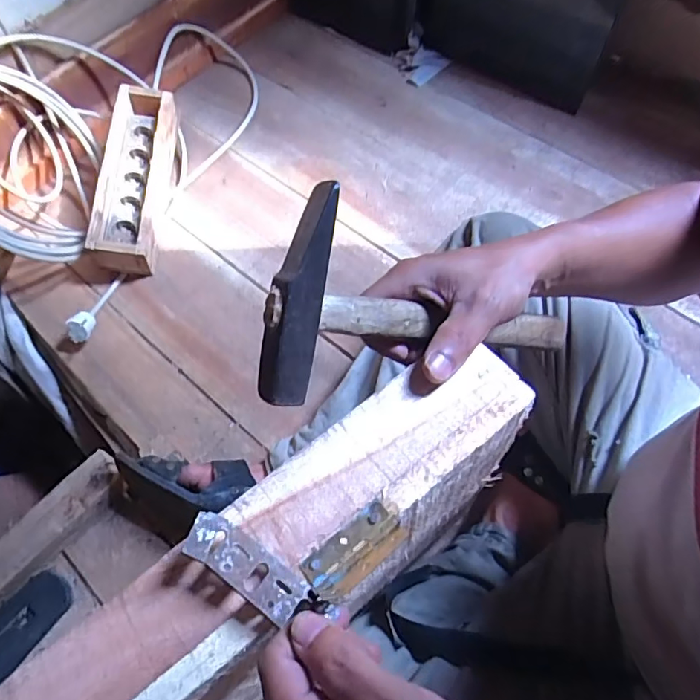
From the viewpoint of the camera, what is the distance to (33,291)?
2.774 feet

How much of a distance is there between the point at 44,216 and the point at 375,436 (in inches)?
34.36

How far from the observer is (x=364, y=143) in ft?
2.978

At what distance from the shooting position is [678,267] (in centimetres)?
40.2

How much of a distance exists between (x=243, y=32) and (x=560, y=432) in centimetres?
96.0

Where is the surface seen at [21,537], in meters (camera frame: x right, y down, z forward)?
(-0.405, 0.232, 0.638)

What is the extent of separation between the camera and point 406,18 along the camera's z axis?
4.135 feet

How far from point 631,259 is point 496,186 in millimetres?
502

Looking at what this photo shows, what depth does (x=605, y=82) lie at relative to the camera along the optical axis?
0.911 meters

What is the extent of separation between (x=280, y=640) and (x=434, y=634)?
270 mm

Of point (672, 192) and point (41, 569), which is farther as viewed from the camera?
point (41, 569)

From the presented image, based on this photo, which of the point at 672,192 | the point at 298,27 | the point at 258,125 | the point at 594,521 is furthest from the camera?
the point at 298,27

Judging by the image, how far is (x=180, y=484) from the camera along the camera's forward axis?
594 millimetres

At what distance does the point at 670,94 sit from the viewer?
0.800 metres

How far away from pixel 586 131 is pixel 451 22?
0.356 m

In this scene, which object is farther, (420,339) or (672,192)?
(672,192)

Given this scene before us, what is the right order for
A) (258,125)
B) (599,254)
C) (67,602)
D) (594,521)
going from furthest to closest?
(258,125)
(67,602)
(594,521)
(599,254)

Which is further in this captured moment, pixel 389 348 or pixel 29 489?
pixel 29 489

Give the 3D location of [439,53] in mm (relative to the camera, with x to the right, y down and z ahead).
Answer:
(167, -552, 963)

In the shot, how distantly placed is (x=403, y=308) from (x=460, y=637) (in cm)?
30.8

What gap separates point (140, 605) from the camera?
9.92 inches

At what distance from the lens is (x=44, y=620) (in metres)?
0.620

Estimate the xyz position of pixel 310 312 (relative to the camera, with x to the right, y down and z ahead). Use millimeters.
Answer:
(-21, -20, 271)
